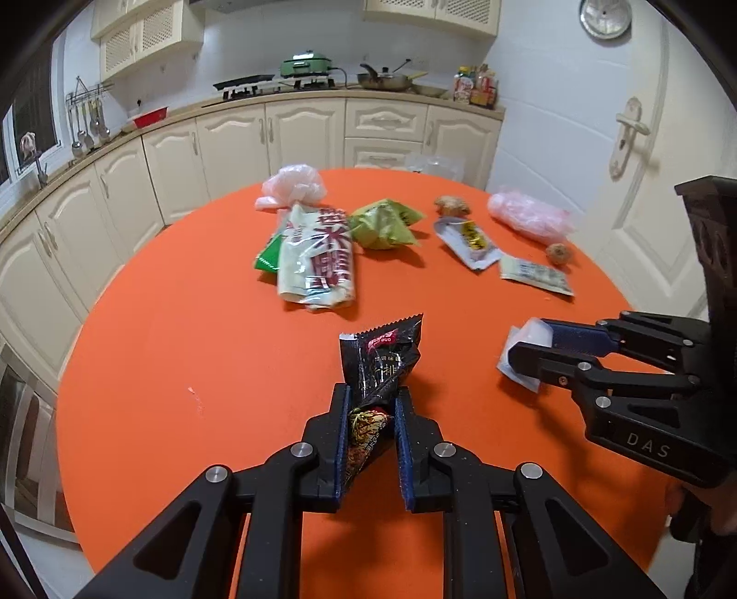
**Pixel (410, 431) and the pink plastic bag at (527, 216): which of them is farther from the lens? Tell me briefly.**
Looks like the pink plastic bag at (527, 216).

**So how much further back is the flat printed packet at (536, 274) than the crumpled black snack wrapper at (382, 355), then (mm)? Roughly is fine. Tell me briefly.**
That's about 113 mm.

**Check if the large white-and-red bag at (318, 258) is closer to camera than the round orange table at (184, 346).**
no

